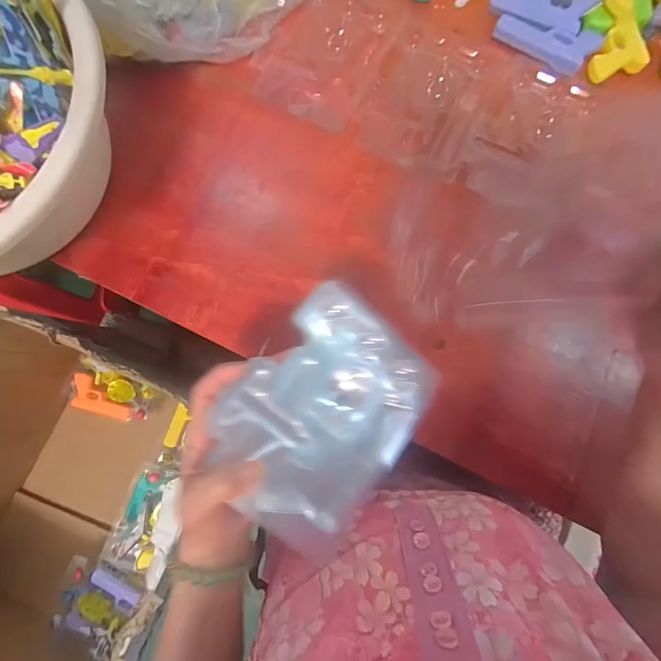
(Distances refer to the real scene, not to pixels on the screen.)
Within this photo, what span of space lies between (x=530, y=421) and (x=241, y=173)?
40.8 centimetres

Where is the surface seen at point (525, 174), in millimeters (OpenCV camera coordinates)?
(200, -161, 352)

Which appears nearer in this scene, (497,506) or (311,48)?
(497,506)

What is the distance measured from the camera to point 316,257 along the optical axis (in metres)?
0.359

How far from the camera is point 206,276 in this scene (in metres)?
0.351

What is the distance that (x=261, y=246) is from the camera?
363mm

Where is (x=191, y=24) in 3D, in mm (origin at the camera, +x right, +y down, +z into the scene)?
(-146, -321, 341)

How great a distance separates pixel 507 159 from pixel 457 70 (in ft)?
0.405

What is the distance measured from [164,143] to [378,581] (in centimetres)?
46.8

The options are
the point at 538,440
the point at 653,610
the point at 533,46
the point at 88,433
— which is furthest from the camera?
the point at 88,433

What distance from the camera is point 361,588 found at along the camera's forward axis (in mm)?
255

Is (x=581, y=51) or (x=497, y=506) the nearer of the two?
(x=497, y=506)

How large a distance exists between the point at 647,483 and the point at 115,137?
56.5 cm

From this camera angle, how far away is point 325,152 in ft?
1.229

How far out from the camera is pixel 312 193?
371 millimetres

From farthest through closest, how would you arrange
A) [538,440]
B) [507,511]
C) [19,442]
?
1. [19,442]
2. [538,440]
3. [507,511]

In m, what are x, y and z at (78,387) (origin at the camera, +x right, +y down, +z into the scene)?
(-0.468, 0.104, 0.616)

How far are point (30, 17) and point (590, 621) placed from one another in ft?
1.891

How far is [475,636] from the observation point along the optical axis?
20.7cm

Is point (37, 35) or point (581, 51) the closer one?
point (37, 35)

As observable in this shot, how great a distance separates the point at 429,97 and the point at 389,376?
1.055ft

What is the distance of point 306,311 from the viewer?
271 mm

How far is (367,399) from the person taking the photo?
280 mm
